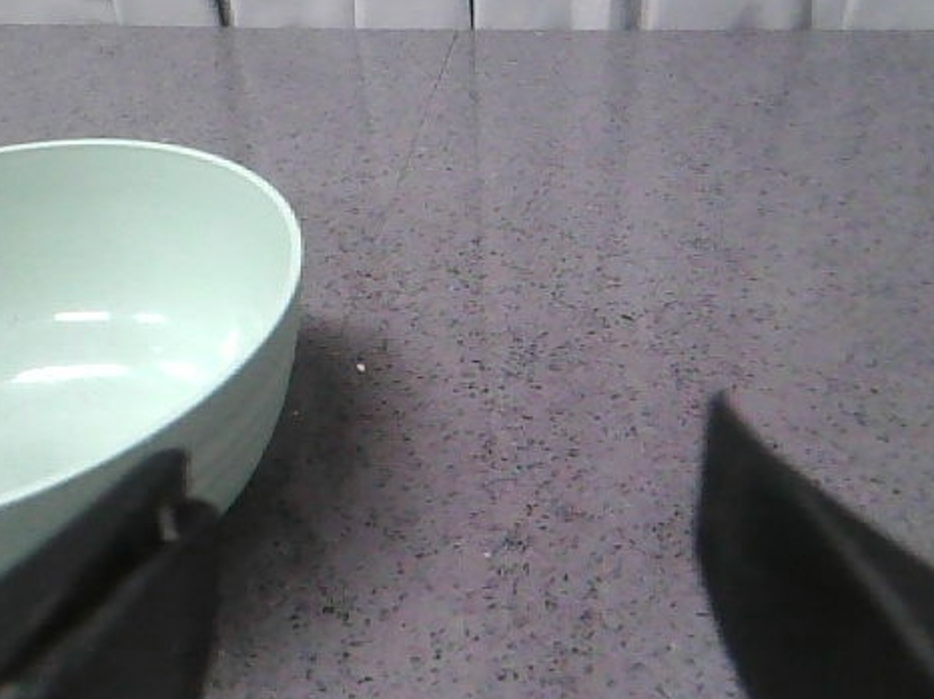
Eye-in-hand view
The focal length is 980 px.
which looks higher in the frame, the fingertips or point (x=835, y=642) the fingertips
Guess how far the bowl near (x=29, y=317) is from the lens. 15.4 in
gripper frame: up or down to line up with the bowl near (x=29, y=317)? down
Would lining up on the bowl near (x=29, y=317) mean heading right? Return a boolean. false
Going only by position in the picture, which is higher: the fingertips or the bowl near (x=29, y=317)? the bowl near (x=29, y=317)
